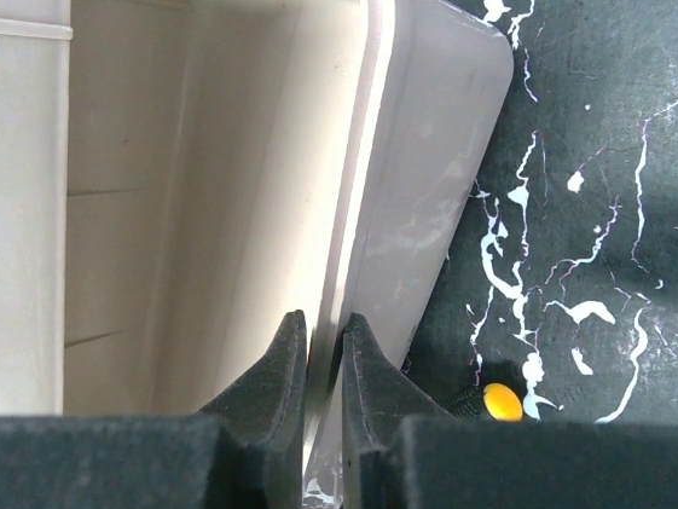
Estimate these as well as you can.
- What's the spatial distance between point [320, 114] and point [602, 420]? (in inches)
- 6.6 inches
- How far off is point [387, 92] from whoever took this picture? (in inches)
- 4.5 inches
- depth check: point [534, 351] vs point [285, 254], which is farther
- Point [285, 254]
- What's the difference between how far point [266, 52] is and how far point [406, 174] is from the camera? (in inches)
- 3.7 inches
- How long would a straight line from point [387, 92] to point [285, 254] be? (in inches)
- 6.2 inches
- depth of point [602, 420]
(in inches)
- 7.8 inches
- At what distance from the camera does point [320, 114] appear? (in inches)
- 9.1 inches
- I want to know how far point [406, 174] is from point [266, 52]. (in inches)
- 5.1 inches
